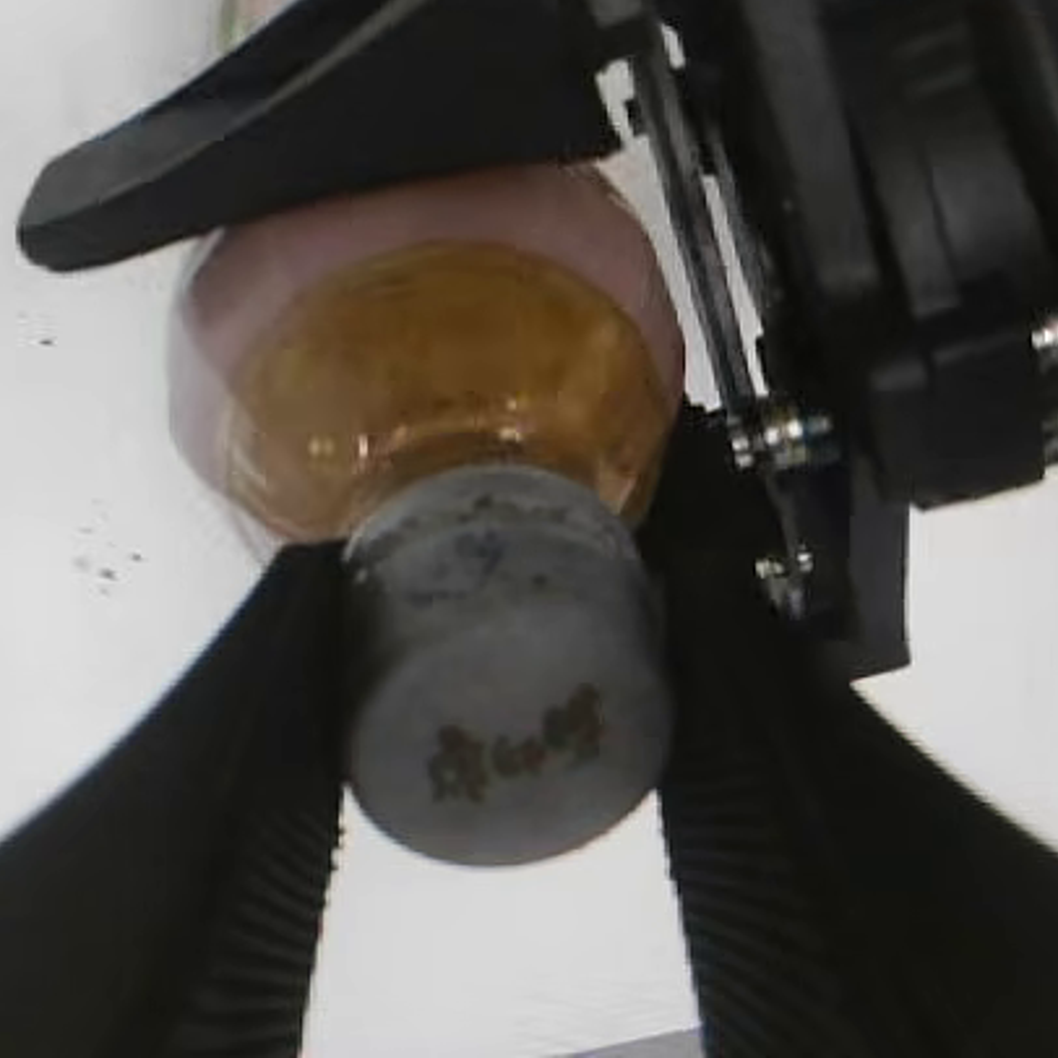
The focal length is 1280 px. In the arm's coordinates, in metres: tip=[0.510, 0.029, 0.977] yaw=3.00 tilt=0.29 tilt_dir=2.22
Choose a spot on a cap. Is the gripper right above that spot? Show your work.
Cap: at (512, 707)
Spot straight below the gripper: (509, 651)
Offset right in the image ≈ -0.004 m
Offset up in the image ≈ 0.012 m (as if seen from straight overhead; perspective puts the point's pixel below the landing spot)
Image right, in the arm's axes = (cos(yaw), sin(yaw)) = (cos(3.00), sin(3.00)) = (-0.990, 0.141)
Image up, in the arm's axes = (-sin(yaw), cos(yaw)) = (-0.141, -0.990)
Move = offset right · image right + offset up · image up = -0.004 · (-0.990, 0.141) + 0.012 · (-0.141, -0.990) = (0.002, -0.012) m
New position = tip + move = (0.510, 0.029) + (0.002, -0.012) = (0.512, 0.017) m
Distance to move = √(0.002² + (-0.012)²) = 0.012 m
Lined up (within 0.02 m)? 0.012 < 0.02, so yes
